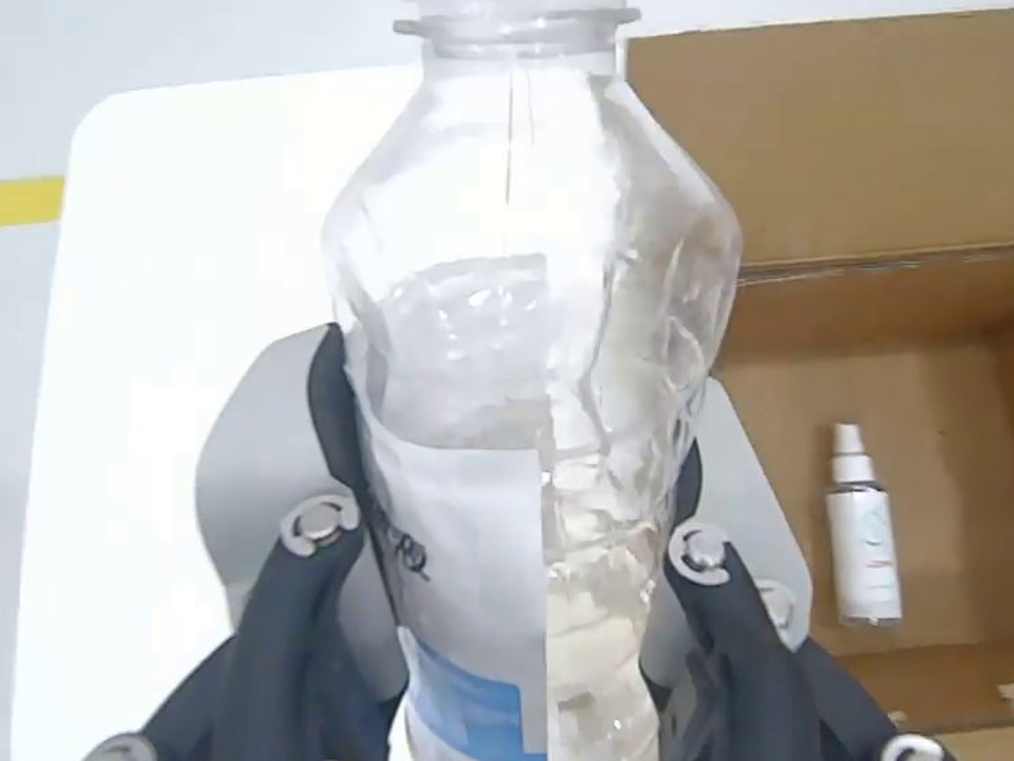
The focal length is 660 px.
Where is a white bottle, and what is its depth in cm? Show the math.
Location: (867, 576)
Opposite edges: (849, 423), (872, 625)
Size in pixels = √((872 − 849)² + (625 − 423)²) = 203 px
Physical size ≈ 13.5 cm
Distance = focal length × physical size ÷ size in pixels = 660 × 13.5 ÷ 203 = 43.9 cm
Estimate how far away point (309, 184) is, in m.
0.552
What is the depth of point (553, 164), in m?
0.086
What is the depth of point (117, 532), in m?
0.499
